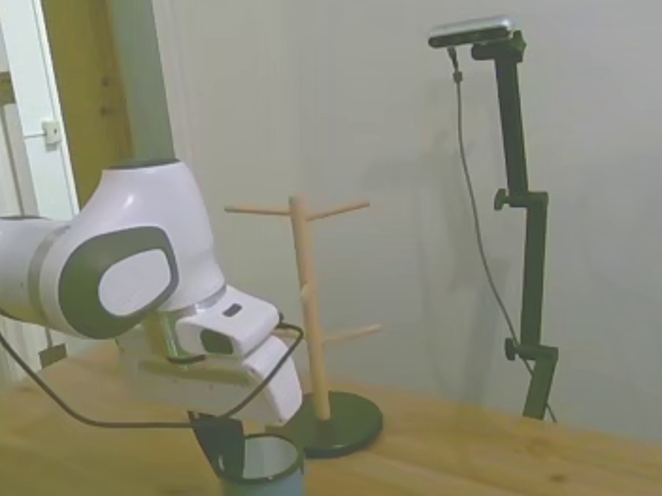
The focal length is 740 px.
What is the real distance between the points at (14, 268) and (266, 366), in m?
0.23
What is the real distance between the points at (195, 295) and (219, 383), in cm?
9.3
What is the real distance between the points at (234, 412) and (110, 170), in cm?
25.1
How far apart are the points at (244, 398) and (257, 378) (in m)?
0.04
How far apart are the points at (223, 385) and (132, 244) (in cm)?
17.7
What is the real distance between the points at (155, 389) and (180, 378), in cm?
4.3
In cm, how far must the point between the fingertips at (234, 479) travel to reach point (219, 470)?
2.3
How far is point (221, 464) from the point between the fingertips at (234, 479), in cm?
2.8
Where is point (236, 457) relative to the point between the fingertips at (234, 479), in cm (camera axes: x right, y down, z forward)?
0.2, -2.9, -2.1
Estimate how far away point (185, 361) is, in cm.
68.7
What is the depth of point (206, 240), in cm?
66.0
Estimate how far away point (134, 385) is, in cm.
76.6
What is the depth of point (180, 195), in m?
0.64
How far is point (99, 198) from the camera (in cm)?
61.9
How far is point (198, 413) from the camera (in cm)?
73.7
